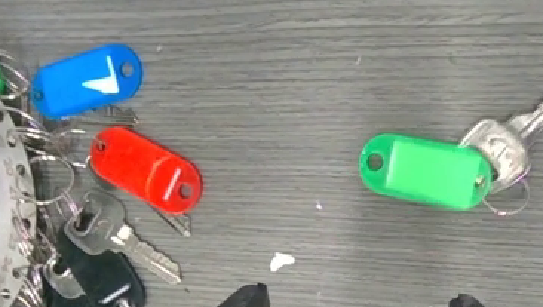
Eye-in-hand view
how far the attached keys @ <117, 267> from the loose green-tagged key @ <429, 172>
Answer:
It comes to 5.3 inches.
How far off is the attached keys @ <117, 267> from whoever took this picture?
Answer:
Around 10.7 inches.
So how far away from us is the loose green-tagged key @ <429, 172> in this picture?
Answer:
The loose green-tagged key @ <429, 172> sits about 8.7 inches away.
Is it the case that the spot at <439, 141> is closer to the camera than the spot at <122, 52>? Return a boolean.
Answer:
True
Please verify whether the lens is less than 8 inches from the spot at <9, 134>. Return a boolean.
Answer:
False
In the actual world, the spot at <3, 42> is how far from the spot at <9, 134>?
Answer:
That's roughly 1.5 inches.
